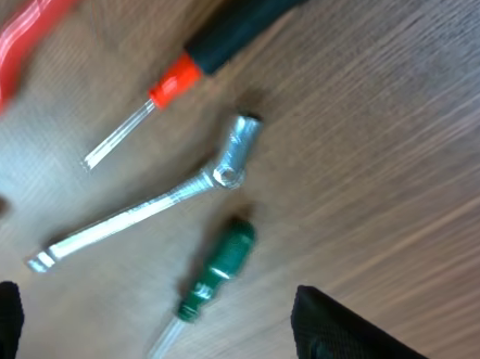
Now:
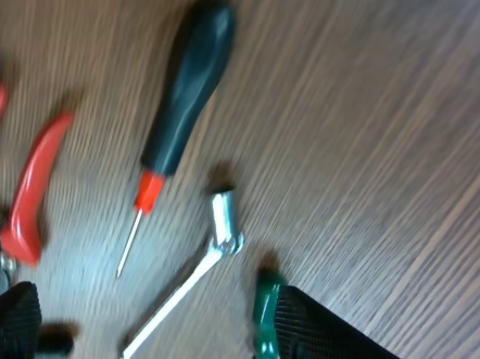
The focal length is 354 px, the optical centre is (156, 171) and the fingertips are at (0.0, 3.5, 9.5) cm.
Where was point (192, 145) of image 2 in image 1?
[242, 56]
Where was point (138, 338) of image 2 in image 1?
[72, 241]
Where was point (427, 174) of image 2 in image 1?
[428, 186]
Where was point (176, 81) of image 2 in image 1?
out of view
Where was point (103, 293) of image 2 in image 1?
[57, 179]
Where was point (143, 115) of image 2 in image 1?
out of view
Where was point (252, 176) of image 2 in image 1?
[281, 117]
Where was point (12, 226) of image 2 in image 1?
out of view
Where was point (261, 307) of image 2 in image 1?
[219, 254]
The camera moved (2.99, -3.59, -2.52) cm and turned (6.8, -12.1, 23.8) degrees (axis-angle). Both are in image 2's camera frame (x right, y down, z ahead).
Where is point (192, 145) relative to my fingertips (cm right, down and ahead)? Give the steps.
Same point in image 1: (242, 56)
Lens distortion: small
With the camera's turn undone = (242, 56) rotated by (-6.8, 12.1, -23.8) degrees = (271, 54)
Parallax in y = 54 - 145 = -91 px
Pixels from centre = 54 - 171 = -117 px
Depth = (focal length * move down - pixels from centre * move ahead) / parallax = (354 * (-3.59) - (-117) * (-2.52)) / (-91) = (-1270.86 - 294.84) / (-91) = -1565.7 / (-91) = 17.2 cm
Right of the camera = (x - centre x) * depth / focal length = (192 - 156) * 17.2 / 354 = 1.7 cm
Down from the camera = (y - centre y) * depth / focal length = (145 - 171) * 17.2 / 354 = -1.3 cm
From the fingertips = (right, down, depth) - fingertips = (1.7, -1.3, 17.2) - (0.0, 3.5, 9.5) = (1.7, -4.8, 7.7) cm
Between the fingers? no
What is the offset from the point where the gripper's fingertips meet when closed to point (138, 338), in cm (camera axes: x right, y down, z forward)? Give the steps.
Same point in image 1: (72, 241)
Lens distortion: small
With the camera's turn undone = (72, 241) rotated by (-6.8, 12.1, -23.8) degrees = (189, 297)
Parallax in x = 189 - 138 = 51 px
Pixels from centre = 189 - 156 = 33 px
Depth = (focal length * move right - pixels from centre * move ahead) / parallax = (354 * 2.99 - 33 * (-2.52)) / 51 = (1058.46 - (-83.16)) / 51 = 1141.62 / 51 = 22.4 cm
Right of the camera = (x - centre x) * depth / focal length = (138 - 156) * 22.4 / 354 = -1.1 cm
Down from the camera = (y - centre y) * depth / focal length = (338 - 171) * 22.4 / 354 = 10.6 cm
From the fingertips = (right, down, depth) - fingertips = (-1.1, 10.6, 22.4) - (0.0, 3.5, 9.5) = (-1.1, 7.1, 12.9) cm
Between the fingers? no
